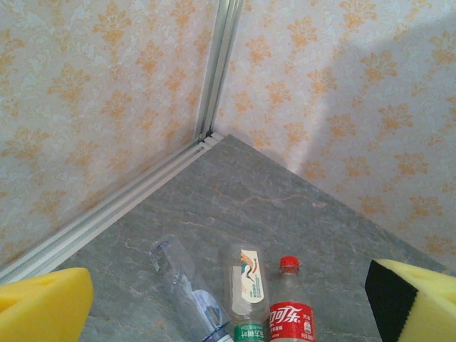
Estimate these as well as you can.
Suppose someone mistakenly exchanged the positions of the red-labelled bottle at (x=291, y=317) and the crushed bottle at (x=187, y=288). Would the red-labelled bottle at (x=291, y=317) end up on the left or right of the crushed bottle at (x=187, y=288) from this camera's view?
Left
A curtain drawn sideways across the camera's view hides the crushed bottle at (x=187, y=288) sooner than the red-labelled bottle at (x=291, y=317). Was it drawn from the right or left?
Left
